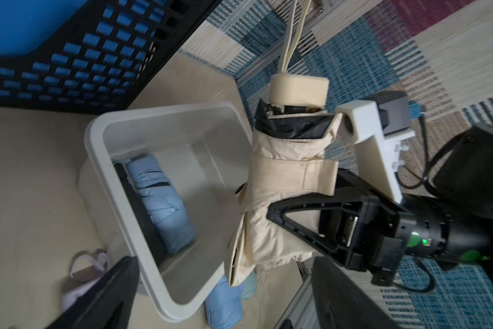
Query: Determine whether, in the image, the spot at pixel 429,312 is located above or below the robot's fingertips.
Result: The spot at pixel 429,312 appears below the robot's fingertips in the image.
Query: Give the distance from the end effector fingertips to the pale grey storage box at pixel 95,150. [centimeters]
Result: My estimate: 17.0 centimeters.
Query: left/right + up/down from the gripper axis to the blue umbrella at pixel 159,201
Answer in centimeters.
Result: You'd move 11.2 centimeters left and 13.4 centimeters down.
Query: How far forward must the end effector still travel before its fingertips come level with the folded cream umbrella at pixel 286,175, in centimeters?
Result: Estimated 9.0 centimeters.
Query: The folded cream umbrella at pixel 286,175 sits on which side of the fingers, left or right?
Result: Hmm, right.
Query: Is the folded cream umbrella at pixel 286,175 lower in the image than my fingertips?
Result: No.
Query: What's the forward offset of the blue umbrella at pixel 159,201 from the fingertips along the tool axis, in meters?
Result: 0.203 meters along the approach axis.
